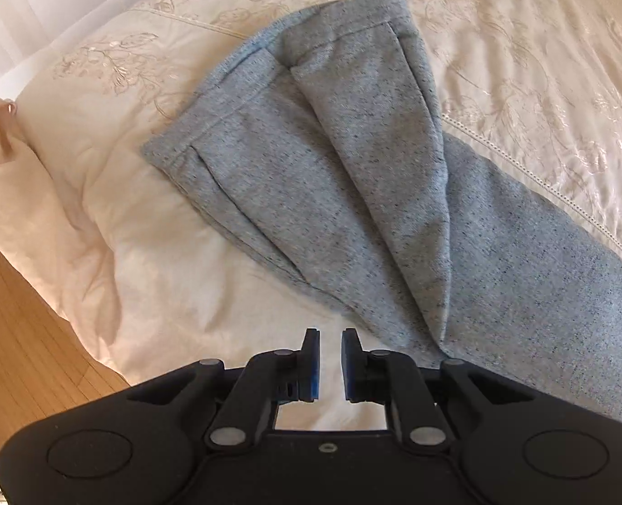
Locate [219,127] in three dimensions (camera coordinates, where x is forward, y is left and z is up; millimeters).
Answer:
(272, 80, 108)

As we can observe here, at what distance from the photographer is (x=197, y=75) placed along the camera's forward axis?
1.092ft

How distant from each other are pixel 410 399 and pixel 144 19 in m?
0.579

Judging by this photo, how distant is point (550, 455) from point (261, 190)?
239mm

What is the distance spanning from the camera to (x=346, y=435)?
60 millimetres

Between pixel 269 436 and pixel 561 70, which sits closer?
pixel 269 436

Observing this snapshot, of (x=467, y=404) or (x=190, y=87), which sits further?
(x=190, y=87)

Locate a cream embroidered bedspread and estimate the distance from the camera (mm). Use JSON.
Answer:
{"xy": [553, 75], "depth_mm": 338}

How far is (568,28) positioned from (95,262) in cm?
84.3

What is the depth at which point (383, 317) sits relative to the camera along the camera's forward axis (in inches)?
8.60

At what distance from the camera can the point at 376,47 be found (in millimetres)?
232

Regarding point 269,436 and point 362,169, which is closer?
point 269,436

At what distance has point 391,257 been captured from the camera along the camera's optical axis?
228 mm

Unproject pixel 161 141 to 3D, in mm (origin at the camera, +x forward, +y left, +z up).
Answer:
(273, 136, 100)

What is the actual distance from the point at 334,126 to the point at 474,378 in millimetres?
210

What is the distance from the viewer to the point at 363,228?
23.5cm

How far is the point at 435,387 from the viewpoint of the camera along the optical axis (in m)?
0.086

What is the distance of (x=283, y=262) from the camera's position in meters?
0.237
